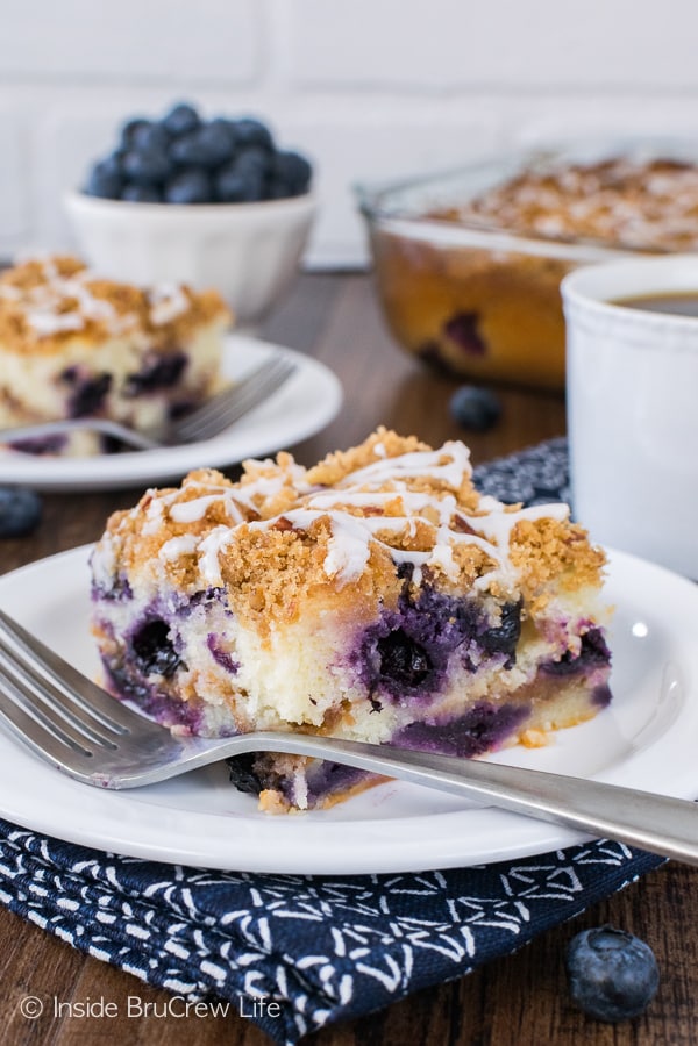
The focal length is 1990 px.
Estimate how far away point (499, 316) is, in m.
0.78
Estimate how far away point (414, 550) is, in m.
0.51
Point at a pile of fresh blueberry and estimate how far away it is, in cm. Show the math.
Location: (198, 163)
Edge pixels: (95, 163), (310, 165)
Size in the image = √((310 − 95)² + (165 − 163)²) = 215 px
Actual size ≈ 9.0 cm
Depth = focal length × actual size ÷ size in the image = 1990 × 9.0 ÷ 215 = 83.3 cm
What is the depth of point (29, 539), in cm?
64.4
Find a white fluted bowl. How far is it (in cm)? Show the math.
Location: (198, 245)
Edge pixels: (75, 231), (300, 257)
Size in the image = √((300 − 75)² + (257 − 231)²) = 226 px
Actual size ≈ 9.5 cm
Depth = focal length × actual size ÷ size in the image = 1990 × 9.5 ÷ 226 = 83.7 cm
